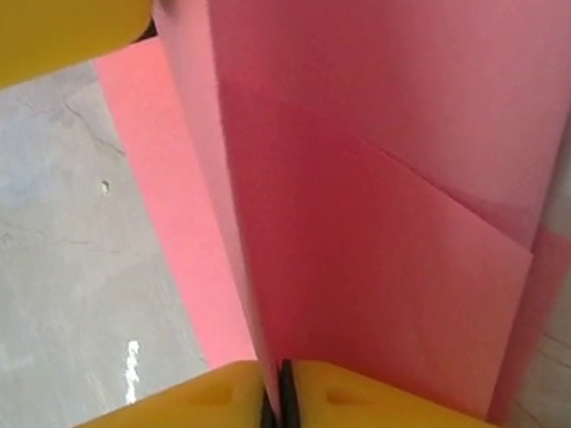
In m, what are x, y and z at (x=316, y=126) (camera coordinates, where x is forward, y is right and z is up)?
(0.084, 0.004, 0.011)

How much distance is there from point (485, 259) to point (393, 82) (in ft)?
0.073

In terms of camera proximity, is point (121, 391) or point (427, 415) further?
point (121, 391)

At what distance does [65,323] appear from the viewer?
0.151m

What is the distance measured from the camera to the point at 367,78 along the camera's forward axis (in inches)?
3.05

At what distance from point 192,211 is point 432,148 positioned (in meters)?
0.048

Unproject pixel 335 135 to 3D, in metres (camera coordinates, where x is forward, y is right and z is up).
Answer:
(0.083, 0.006, 0.010)

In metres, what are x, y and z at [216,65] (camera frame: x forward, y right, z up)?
(0.091, -0.010, 0.021)

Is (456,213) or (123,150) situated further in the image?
(123,150)

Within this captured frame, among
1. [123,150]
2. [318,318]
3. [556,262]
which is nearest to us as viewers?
[556,262]

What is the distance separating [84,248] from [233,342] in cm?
4.5

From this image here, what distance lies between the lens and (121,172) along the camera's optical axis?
12.3 centimetres

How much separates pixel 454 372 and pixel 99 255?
0.079 meters

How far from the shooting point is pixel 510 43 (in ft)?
0.217

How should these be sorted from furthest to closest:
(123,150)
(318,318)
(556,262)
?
(123,150) > (318,318) > (556,262)

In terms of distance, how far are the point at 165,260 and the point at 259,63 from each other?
0.152ft

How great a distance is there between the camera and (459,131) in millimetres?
72

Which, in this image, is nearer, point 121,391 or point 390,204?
point 390,204

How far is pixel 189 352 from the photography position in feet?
0.394

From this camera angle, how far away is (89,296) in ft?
0.463

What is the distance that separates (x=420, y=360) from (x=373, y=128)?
0.029m

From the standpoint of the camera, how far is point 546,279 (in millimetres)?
71

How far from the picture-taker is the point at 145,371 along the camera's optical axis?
0.432 feet
